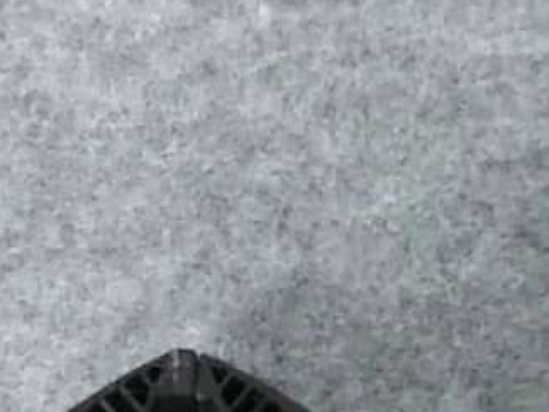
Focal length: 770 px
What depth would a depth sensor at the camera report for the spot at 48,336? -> ~5.4 inches
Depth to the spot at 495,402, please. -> ~5.0 inches
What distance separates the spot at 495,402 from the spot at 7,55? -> ~4.2 inches
